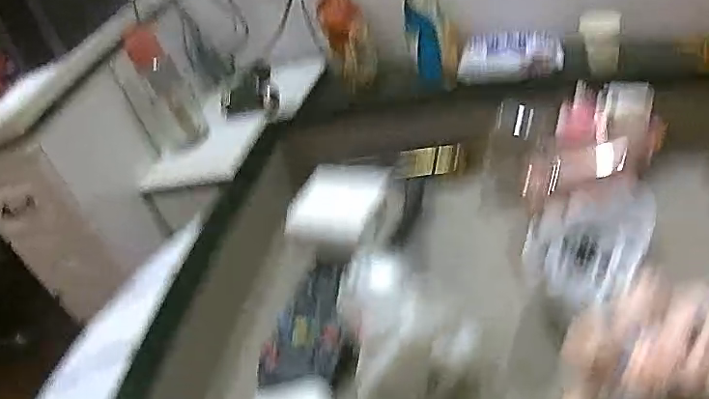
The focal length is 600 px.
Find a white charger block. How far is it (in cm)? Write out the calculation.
Pixel: (347, 205)
Endpoints: (287, 212), (400, 212)
Size in pixels = 400 - 287 = 113 px
Physical size ≈ 6.2 cm
Distance = focal length × physical size / size in pixels = 600 × 6.2 / 113 = 32.9 cm
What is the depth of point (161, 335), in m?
0.27
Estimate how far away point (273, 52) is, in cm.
124.3
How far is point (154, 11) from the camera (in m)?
1.11
